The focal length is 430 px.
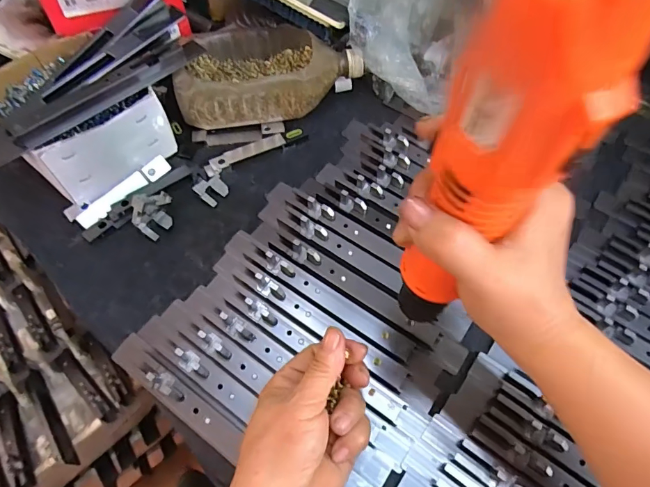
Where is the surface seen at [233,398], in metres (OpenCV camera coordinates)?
(-0.068, 0.115, 0.322)

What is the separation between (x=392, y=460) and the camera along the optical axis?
31.3 centimetres

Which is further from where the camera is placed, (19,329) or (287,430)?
(19,329)

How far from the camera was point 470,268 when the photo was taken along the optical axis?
0.184 metres

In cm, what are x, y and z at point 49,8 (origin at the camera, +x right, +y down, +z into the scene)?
(-27.3, -23.2, 42.9)

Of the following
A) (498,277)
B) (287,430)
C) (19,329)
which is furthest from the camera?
(19,329)

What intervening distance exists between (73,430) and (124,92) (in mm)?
477

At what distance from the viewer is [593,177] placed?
1.478ft

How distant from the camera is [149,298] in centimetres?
37.9

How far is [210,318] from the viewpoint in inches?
14.19

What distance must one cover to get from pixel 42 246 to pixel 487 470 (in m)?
0.427

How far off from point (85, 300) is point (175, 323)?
90mm

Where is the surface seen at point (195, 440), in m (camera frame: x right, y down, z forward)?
(-0.094, 0.143, 0.314)

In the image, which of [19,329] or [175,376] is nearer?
[175,376]

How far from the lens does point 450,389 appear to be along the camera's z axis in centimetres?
34.1

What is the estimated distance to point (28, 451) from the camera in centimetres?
59.5

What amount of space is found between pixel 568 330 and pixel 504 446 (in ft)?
0.460

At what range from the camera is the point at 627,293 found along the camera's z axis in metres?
0.367

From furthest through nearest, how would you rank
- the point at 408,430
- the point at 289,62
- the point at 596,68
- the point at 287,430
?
the point at 289,62
the point at 408,430
the point at 287,430
the point at 596,68

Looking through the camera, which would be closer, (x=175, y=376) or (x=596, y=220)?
(x=175, y=376)

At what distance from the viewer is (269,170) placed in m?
0.462

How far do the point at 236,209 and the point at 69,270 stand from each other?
161 millimetres

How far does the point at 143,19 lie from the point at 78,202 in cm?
19.0
